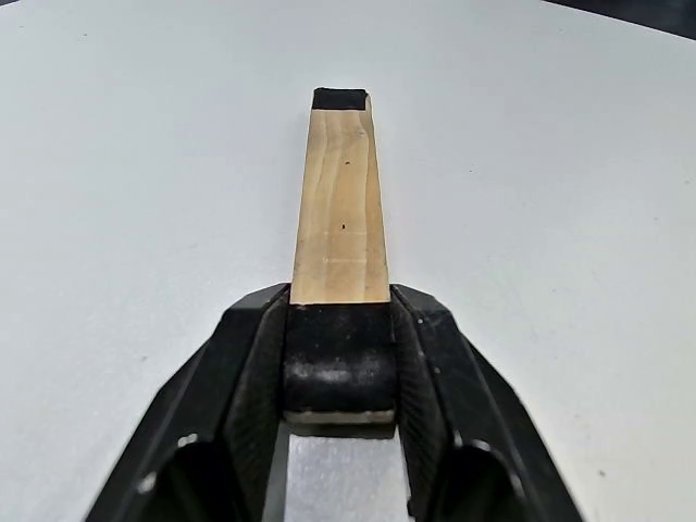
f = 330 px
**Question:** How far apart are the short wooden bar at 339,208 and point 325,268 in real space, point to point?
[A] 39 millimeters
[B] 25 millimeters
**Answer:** [B] 25 millimeters

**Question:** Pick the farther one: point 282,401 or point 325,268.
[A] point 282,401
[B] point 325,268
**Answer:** [B] point 325,268

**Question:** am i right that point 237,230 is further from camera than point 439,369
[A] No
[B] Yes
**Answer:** [B] Yes

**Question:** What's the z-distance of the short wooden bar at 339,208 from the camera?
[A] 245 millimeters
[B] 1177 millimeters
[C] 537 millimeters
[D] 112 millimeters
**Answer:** [D] 112 millimeters

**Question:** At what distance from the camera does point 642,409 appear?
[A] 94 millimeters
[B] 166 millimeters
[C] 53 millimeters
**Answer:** [A] 94 millimeters

